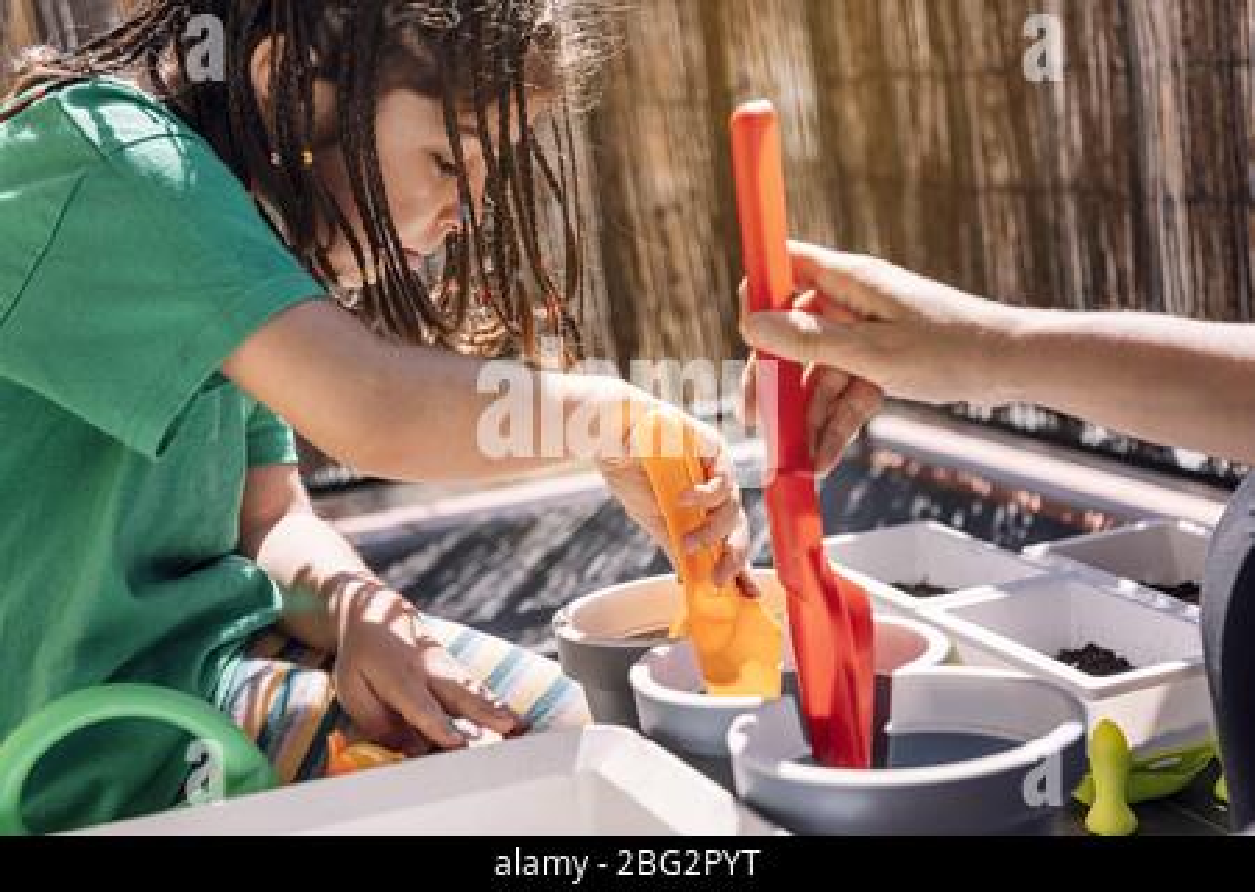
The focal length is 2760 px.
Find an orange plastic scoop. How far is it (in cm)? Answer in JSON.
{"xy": [793, 472], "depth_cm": 141.5}
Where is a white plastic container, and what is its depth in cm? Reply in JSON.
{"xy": [492, 798], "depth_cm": 130.0}
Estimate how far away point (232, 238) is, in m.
1.545
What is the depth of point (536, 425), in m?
1.523
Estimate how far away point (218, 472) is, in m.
1.822
